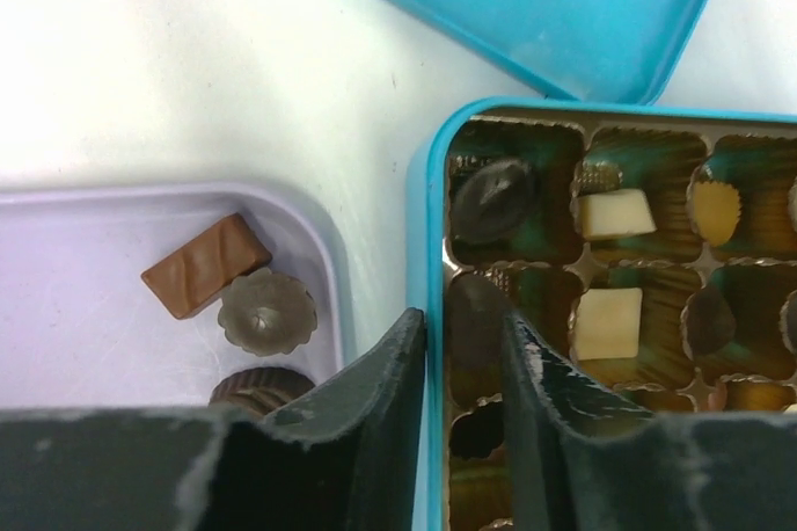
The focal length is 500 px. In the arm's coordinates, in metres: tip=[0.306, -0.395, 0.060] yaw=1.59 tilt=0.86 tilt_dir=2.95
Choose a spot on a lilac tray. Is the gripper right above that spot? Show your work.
Lilac tray: at (80, 342)
Where the gripper would land: (462, 317)
Offset right in the image ≈ -0.121 m
Offset up in the image ≈ -0.011 m
Image right, in the arm's axes = (cos(yaw), sin(yaw)) = (cos(1.59), sin(1.59)) = (-0.019, 1.000)
Image up, in the arm's axes = (-sin(yaw), cos(yaw)) = (-1.000, -0.019)
Move = offset right · image right + offset up · image up = -0.121 · (-0.019, 1.000) + (-0.011) · (-1.000, -0.019) = (0.013, -0.121) m
Target = tip + move = (0.306, -0.395) + (0.013, -0.121) = (0.319, -0.516) m
Length of the move = √(0.013² + (-0.121)²) = 0.122 m
Lined up (within 0.02 m)? 0.122 ≥ 0.02, so no
